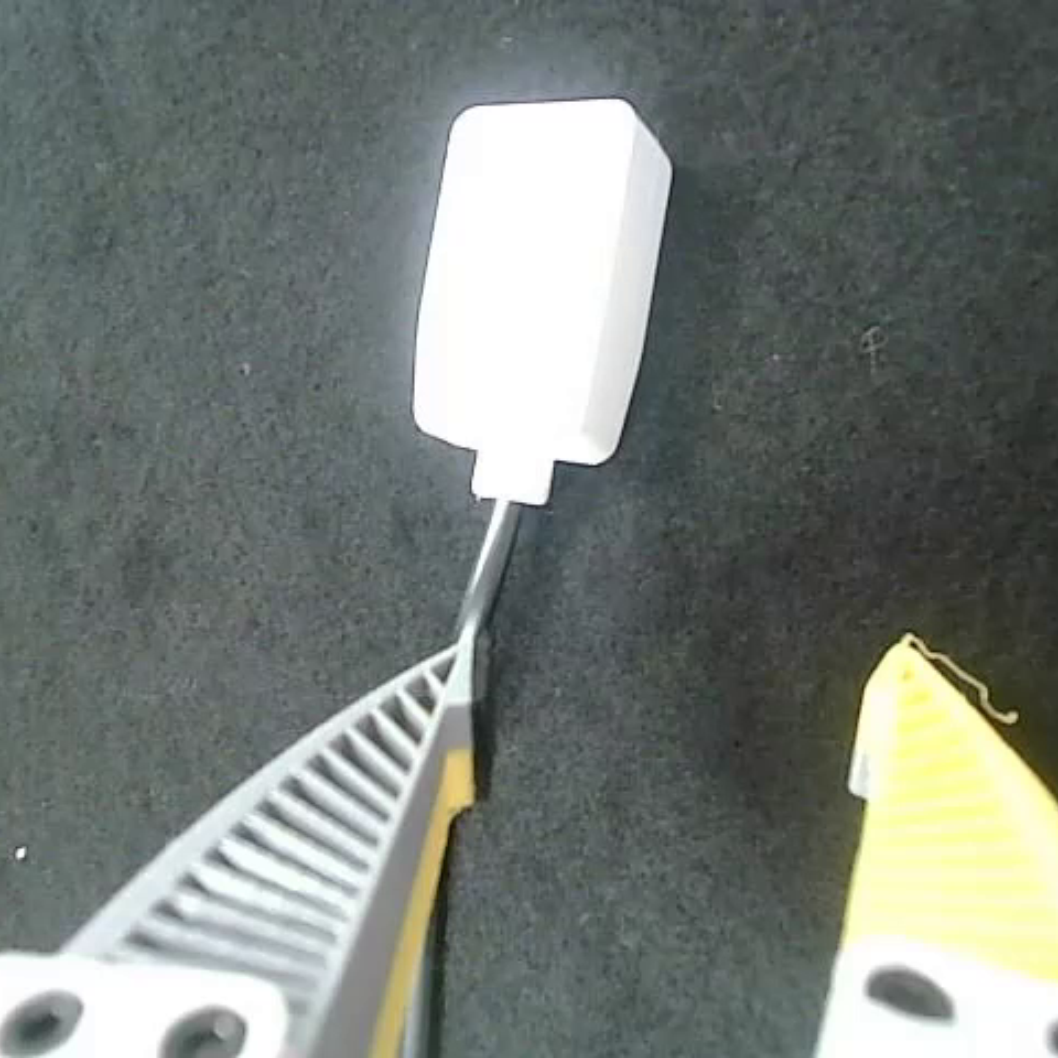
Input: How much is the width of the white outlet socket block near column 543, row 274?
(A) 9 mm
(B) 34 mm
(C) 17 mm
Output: B
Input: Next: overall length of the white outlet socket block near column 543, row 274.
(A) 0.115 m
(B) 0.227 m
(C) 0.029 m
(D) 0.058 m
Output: D
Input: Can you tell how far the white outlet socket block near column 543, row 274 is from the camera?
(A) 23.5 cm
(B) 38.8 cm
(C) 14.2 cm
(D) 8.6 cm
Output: C
